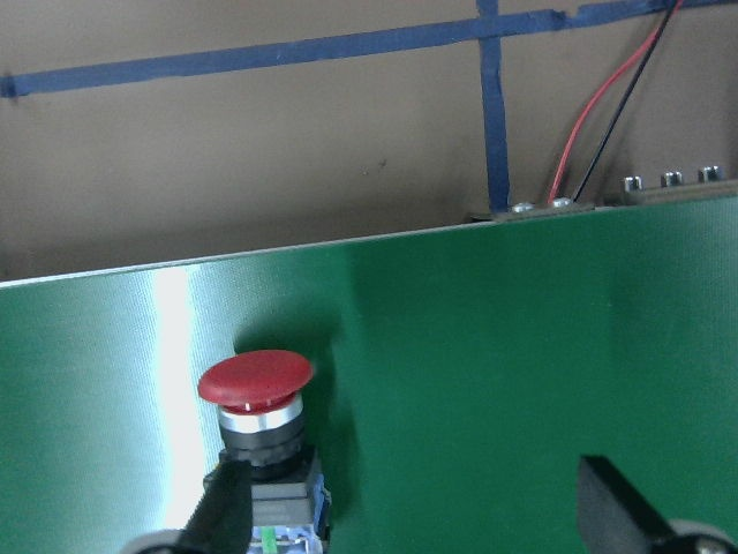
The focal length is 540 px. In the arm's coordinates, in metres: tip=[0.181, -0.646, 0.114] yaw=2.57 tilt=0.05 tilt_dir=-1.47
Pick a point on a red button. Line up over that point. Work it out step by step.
Red button: pixel (255, 392)
Going straight down, the gripper lands at: (406, 417)
Offset right in the image ≈ -0.051 m
Offset up in the image ≈ 0.018 m
Image right, in the arm's axes = (cos(yaw), sin(yaw)) = (cos(2.57), sin(2.57)) = (-0.841, 0.541)
Image up, in the arm's axes = (-sin(yaw), cos(yaw)) = (-0.541, -0.841)
Move = offset right × image right + offset up × image up = -0.051 × (-0.841, 0.541) + 0.018 × (-0.541, -0.841) = (0.033, -0.043) m
New position = tip + move = (0.181, -0.646) + (0.033, -0.043) = (0.214, -0.689) m
Distance to move = √(0.033² + (-0.043)²) = 0.054 m
Lined up to begin with (within 0.02 m)? 0.054 ≥ 0.02, so no
